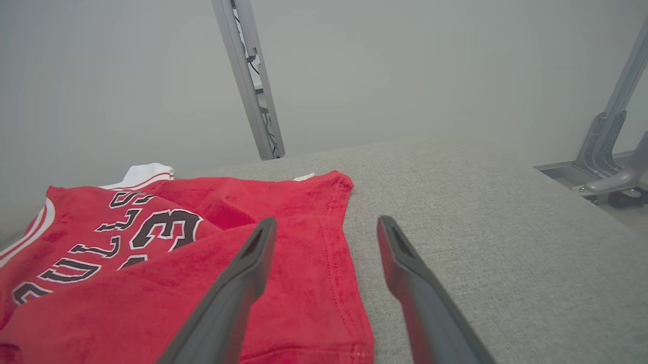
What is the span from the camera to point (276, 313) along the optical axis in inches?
5.43

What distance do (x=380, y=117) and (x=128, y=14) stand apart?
0.58 m

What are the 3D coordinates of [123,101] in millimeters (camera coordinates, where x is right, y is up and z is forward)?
(-455, 184, 556)

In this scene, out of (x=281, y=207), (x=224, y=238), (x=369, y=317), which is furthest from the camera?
(x=281, y=207)

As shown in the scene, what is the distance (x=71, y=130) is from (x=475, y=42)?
0.96 meters

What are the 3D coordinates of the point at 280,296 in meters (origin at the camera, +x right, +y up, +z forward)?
(-0.025, -0.067, 0.146)

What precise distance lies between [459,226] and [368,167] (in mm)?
137

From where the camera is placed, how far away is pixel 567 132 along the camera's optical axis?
0.67 metres

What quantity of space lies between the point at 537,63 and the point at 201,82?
794 millimetres

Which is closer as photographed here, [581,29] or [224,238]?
[224,238]

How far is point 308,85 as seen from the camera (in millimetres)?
587

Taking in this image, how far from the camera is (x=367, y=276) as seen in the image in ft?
0.56

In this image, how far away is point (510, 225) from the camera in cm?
19.8

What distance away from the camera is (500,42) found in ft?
1.80

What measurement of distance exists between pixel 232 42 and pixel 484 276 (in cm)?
59.8

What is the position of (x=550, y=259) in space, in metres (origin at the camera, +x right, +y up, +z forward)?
(0.157, -0.053, 0.166)

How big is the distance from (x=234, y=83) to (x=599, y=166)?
100.9cm

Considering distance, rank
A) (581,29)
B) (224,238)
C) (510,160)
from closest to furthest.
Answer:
(224,238)
(510,160)
(581,29)

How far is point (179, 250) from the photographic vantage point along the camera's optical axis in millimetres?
165

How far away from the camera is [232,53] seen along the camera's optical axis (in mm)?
540

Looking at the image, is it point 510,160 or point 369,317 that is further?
point 510,160

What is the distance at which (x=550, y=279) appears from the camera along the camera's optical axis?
0.15 meters

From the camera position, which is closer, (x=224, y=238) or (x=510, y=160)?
(x=224, y=238)
